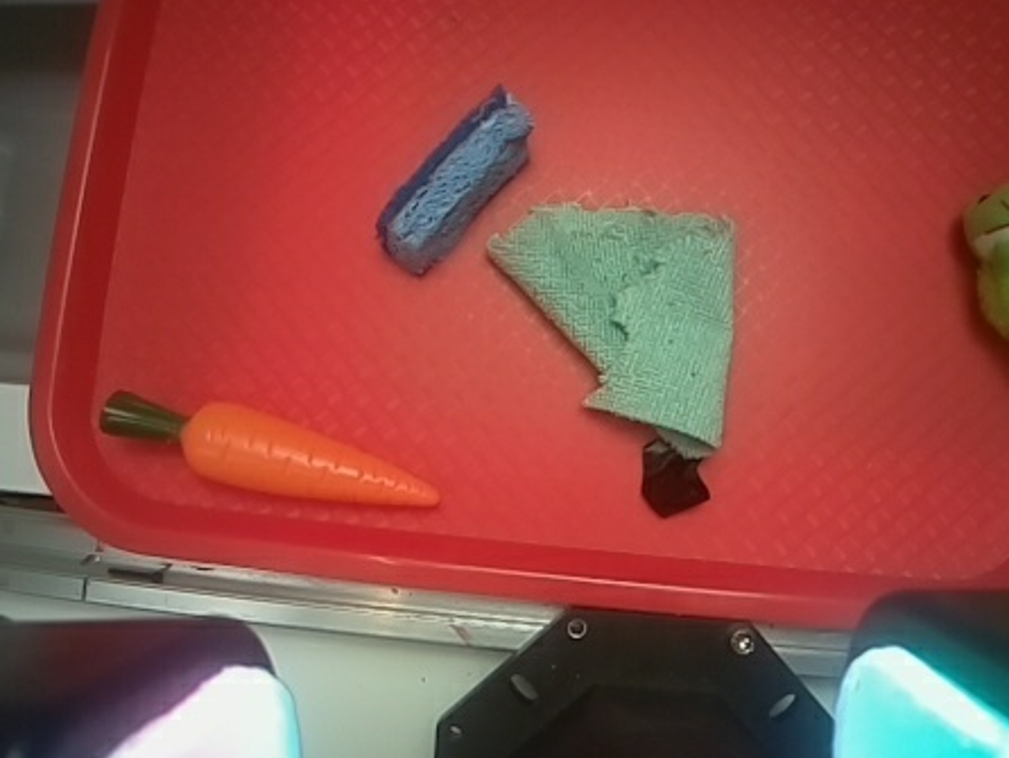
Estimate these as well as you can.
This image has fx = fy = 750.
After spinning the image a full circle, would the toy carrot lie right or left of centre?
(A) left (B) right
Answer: (A) left
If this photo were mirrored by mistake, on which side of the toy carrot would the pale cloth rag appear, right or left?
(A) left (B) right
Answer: (A) left
